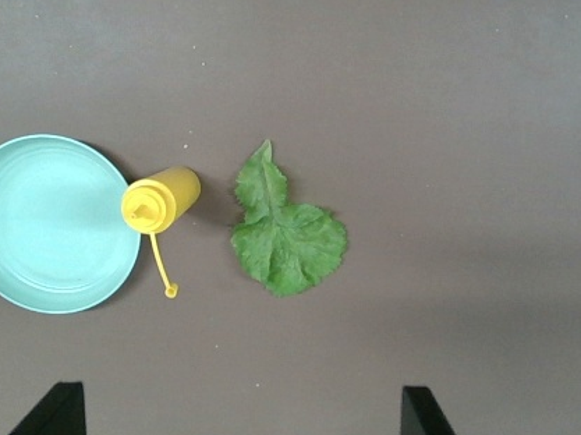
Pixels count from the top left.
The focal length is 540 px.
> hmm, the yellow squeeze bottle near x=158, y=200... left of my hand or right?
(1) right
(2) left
2
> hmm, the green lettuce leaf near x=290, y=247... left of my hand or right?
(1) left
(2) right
2
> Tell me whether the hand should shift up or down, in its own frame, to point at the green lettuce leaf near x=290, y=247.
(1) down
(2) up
1
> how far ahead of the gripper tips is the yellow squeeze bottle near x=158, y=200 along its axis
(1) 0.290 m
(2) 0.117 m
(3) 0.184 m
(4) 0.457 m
1
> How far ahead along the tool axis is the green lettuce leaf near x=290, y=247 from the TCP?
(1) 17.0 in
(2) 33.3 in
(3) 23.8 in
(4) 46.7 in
1
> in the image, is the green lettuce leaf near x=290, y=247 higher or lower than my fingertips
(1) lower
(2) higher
2
